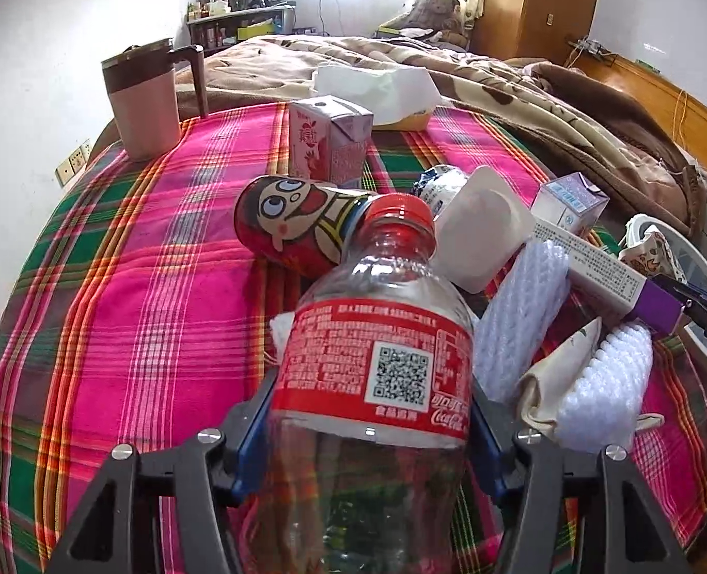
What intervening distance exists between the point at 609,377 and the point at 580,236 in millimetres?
141

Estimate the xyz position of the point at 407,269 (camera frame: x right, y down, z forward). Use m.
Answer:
(0.018, -0.006, 0.102)

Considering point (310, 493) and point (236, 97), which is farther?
point (236, 97)

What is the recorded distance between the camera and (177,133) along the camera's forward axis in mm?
299

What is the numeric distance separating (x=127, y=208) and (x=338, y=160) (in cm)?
19.1

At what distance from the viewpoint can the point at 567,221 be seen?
0.571 ft

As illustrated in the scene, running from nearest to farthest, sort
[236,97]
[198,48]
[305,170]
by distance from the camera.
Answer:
[305,170] < [198,48] < [236,97]

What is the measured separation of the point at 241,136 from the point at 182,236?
16.4cm

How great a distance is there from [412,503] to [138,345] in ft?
0.528

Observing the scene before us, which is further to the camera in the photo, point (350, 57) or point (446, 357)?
point (350, 57)

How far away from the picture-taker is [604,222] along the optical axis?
1.725 feet

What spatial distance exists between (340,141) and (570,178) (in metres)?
0.176

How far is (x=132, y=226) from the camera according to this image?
8.21 inches

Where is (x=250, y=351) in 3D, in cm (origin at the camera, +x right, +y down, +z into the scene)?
(-5.2, 3.3, 15.3)

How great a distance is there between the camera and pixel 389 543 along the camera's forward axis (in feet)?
0.194

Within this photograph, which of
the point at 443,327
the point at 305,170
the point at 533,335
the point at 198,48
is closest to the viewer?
the point at 443,327

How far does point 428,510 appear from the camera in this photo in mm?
67

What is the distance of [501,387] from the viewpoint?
11.9 centimetres

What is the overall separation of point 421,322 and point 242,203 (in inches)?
4.97

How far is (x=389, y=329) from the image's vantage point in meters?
0.083

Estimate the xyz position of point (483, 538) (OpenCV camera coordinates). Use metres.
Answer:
(0.054, 0.107, 0.095)

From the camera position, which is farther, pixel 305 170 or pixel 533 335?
pixel 305 170

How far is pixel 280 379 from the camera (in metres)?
0.090
